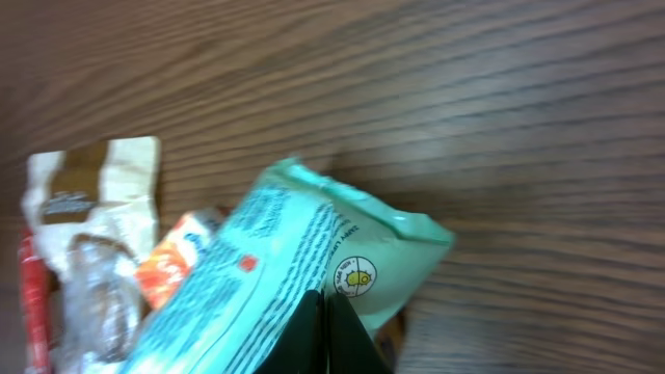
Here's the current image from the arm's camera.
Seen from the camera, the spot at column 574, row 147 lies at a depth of 153 mm.
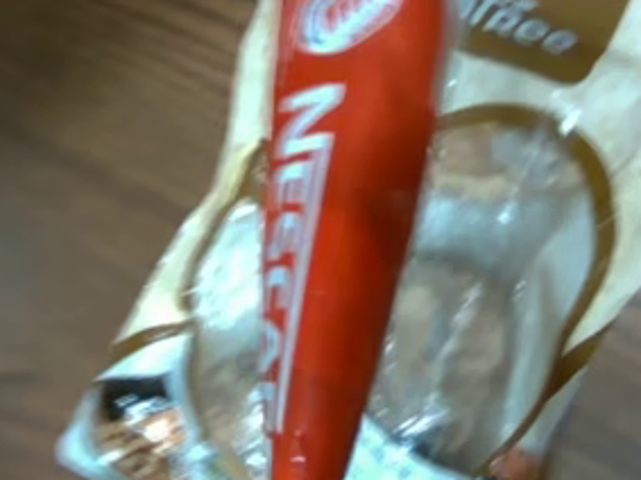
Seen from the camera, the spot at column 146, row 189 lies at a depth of 269 mm.
